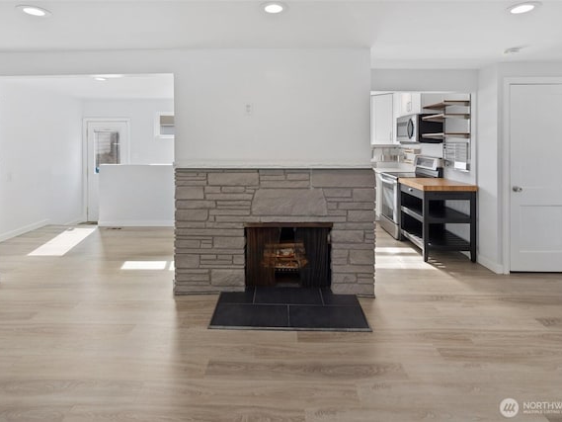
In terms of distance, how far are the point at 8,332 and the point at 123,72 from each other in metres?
2.12

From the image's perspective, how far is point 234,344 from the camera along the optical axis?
9.74 feet

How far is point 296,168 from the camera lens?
3.98 m

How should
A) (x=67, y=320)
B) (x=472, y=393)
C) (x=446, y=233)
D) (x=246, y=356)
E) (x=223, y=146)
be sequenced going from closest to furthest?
(x=472, y=393)
(x=246, y=356)
(x=67, y=320)
(x=223, y=146)
(x=446, y=233)

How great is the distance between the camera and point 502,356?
9.24 ft

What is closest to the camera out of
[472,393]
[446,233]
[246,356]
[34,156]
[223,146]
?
[472,393]

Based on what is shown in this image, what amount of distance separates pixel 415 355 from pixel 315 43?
233 cm

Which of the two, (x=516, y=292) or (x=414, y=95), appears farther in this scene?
(x=414, y=95)

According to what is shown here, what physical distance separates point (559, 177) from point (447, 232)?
1499 mm

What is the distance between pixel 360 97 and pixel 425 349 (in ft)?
6.57

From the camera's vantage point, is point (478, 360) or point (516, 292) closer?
point (478, 360)

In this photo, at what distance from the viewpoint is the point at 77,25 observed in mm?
3206

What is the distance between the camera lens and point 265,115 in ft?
13.0

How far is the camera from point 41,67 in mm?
3998

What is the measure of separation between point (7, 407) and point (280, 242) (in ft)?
8.04

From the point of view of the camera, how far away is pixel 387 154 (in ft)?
28.1

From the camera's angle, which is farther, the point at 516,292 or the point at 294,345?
the point at 516,292

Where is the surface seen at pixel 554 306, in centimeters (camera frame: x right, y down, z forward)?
(205, 72, 374)

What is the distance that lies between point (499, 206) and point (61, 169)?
261 inches

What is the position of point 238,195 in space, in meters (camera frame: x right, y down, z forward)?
(-0.35, -0.13, 4.02)

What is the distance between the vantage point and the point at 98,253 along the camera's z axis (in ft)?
18.5

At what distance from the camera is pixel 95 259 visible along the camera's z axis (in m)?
5.33

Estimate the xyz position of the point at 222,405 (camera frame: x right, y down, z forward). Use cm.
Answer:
(-26, 88, 224)
